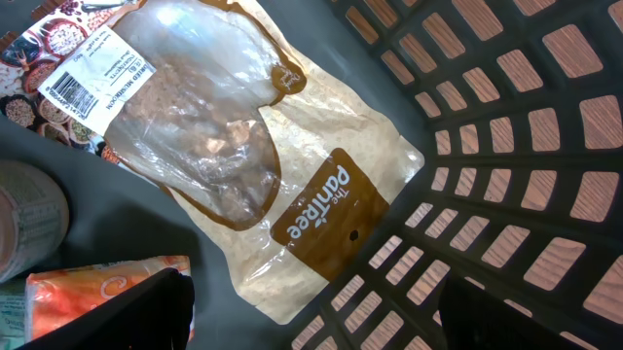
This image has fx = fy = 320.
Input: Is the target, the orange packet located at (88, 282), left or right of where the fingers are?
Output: left
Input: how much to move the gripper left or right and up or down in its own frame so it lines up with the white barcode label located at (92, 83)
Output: 115 mm left, then 44 mm up
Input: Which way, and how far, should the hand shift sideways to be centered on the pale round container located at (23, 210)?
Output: 139 mm left
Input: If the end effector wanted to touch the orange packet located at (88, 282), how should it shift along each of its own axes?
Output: 112 mm left, then 45 mm down, then 46 mm forward
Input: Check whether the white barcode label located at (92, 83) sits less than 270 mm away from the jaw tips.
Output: yes
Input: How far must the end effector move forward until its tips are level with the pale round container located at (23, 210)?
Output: 58 mm
